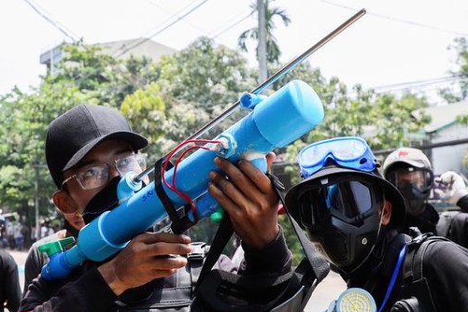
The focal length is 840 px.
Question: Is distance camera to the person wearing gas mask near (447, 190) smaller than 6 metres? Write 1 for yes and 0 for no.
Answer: 1

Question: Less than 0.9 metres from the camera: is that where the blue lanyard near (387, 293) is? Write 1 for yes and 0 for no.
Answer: 0

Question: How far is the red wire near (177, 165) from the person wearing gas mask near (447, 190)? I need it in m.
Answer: 2.17

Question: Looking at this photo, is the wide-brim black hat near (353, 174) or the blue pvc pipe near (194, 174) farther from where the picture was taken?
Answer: wide-brim black hat

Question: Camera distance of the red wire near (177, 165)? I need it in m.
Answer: 1.65

